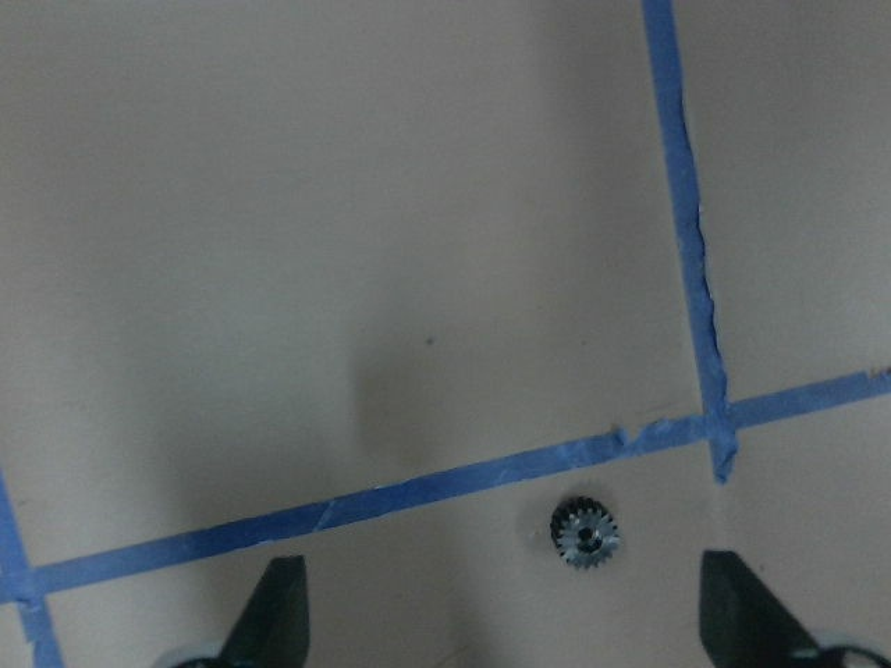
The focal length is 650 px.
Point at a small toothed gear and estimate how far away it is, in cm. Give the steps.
Pixel: (582, 525)
Edge pixels: (566, 500), (601, 562)
Apparent span = sqrt((601 - 566)^2 + (562 - 500)^2) = 71 px
Physical span: about 2.5 cm
Depth = focal length * physical span / apparent span = 650 * 2.5 / 71 = 22.9 cm
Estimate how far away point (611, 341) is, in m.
0.22
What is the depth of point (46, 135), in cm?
20.2
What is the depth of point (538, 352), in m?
0.22
